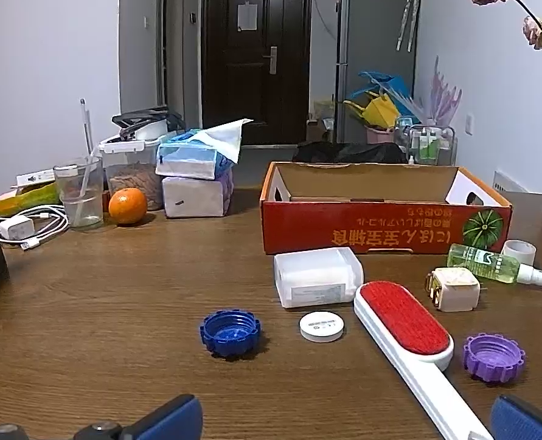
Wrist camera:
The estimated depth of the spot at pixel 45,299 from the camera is 495 millimetres.
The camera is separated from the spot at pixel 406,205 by 538 millimetres.
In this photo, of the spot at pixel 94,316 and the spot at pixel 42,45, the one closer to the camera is the spot at pixel 94,316.
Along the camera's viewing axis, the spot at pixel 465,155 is 2038 millimetres out.
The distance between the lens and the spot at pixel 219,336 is 398 millimetres.
